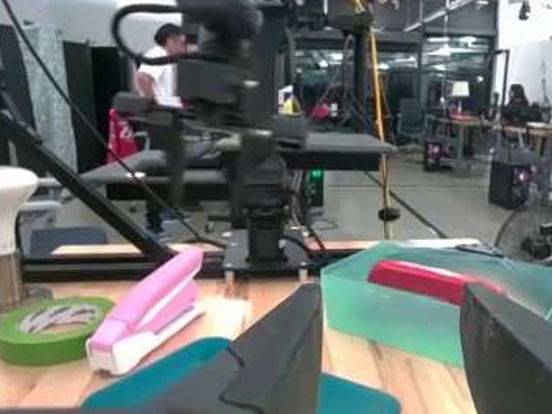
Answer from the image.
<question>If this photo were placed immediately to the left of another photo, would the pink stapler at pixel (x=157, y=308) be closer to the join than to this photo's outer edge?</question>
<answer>No.</answer>
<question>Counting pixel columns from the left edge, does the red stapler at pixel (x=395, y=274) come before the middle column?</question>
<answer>No.</answer>
